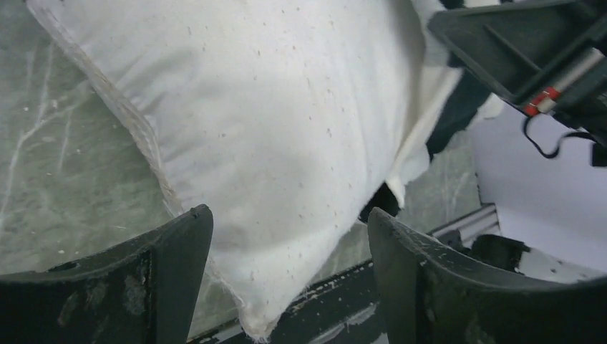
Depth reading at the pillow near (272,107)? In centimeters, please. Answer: 20.5 cm
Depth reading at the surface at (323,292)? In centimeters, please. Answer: 42.2 cm
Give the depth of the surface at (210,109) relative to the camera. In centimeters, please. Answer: 19.7 cm
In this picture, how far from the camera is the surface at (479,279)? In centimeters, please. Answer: 6.5 cm
